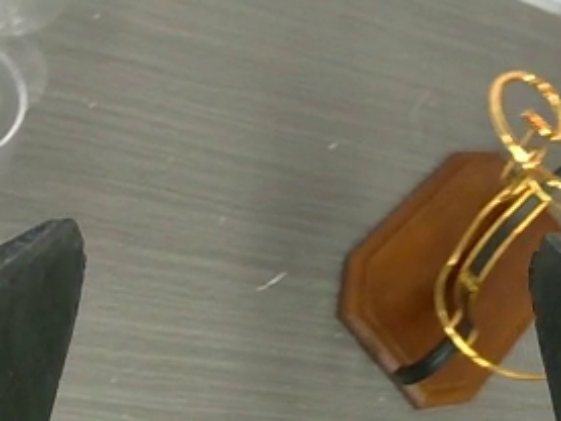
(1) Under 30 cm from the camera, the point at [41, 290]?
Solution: yes
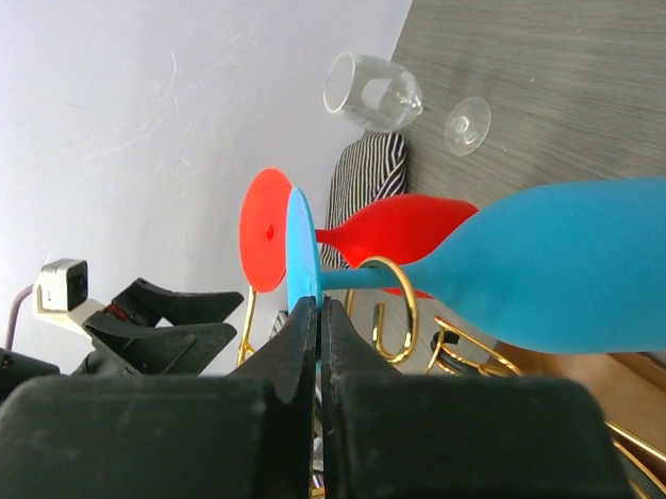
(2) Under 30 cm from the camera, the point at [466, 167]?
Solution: no
